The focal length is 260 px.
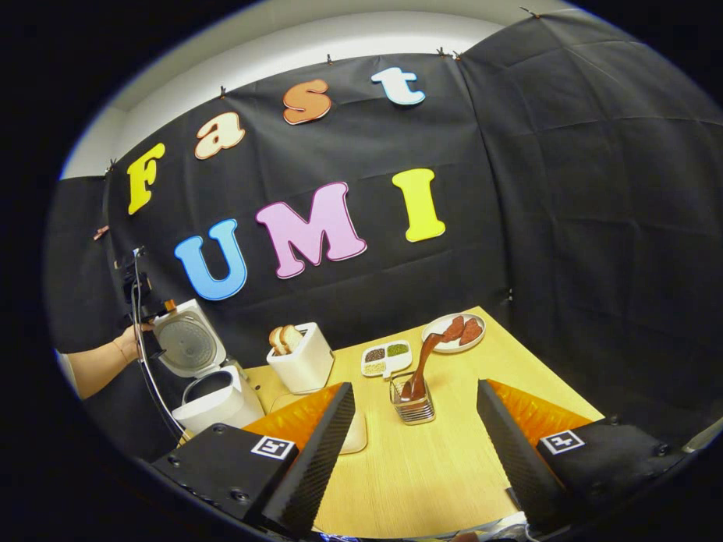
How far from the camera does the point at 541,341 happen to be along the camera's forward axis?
869 mm

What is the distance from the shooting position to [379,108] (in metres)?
0.80

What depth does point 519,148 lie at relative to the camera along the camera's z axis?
0.70 metres

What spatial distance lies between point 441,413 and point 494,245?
0.80 meters

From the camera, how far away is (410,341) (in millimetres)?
774

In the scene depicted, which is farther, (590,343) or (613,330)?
(590,343)

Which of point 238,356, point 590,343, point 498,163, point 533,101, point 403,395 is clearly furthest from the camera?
point 238,356

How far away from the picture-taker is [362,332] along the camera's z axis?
0.99 m

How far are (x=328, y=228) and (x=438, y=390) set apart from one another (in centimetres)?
69.1

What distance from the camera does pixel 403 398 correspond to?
17.51 inches

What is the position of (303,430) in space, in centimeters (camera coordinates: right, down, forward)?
(-3.1, 8.0, 8.9)

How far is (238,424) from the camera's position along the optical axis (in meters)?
0.44

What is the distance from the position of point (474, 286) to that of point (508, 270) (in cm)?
19.6

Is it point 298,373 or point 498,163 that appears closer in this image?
point 298,373

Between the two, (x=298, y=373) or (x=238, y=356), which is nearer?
(x=298, y=373)

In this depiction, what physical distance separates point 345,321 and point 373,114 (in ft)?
3.09

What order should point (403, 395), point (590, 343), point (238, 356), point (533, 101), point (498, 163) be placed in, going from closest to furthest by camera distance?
point (403, 395), point (533, 101), point (590, 343), point (498, 163), point (238, 356)

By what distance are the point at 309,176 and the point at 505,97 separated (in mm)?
852

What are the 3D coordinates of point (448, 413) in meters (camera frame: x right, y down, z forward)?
(0.168, 0.348, 0.428)

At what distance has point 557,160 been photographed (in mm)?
567

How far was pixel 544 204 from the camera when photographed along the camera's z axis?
0.69 meters

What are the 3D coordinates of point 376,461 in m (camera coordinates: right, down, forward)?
(0.002, 0.427, 0.358)

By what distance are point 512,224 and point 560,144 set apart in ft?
1.45
